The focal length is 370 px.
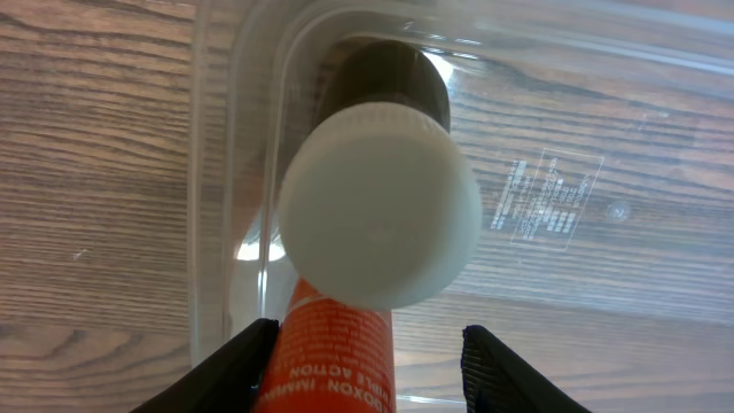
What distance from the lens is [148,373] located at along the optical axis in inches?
8.28

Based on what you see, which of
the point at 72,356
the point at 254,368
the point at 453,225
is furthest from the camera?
the point at 72,356

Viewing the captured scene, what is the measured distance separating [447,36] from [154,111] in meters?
0.125

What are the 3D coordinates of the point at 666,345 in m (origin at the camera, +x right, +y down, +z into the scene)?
(0.172, 0.080, 0.212)

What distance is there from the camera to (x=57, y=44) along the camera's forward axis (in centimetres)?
14.5

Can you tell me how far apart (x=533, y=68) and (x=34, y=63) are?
201mm

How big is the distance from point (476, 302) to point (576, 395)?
100 mm

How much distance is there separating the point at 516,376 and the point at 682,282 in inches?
7.55

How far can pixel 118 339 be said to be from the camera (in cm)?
20.0

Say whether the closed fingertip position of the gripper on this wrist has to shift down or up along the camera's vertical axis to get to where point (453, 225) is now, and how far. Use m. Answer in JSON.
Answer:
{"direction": "up", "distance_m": 0.031}

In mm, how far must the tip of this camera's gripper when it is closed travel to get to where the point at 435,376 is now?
143

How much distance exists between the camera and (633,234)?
184mm

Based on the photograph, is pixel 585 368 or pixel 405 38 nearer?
pixel 405 38

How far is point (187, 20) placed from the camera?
143mm

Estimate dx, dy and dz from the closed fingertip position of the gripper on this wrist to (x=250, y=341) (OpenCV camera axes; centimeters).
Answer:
(-2.4, -0.5, -1.6)

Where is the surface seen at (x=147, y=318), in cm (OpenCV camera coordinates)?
(-11.7, 5.9, 19.6)

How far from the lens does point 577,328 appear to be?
0.206 m

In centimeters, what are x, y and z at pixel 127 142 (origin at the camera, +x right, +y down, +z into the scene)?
(-10.4, -2.8, 16.0)

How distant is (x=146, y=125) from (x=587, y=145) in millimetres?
193

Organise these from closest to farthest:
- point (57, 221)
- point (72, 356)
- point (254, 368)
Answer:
point (254, 368)
point (57, 221)
point (72, 356)

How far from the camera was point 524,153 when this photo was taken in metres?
0.166

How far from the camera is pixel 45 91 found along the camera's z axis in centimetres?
15.1

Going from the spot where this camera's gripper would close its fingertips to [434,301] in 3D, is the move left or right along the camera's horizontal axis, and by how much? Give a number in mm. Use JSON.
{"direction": "right", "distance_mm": 36}

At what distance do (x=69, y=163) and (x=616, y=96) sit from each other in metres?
0.240

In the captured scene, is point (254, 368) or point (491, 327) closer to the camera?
point (254, 368)

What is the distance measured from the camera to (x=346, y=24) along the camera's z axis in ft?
0.475

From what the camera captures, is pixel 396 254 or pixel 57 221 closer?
pixel 396 254
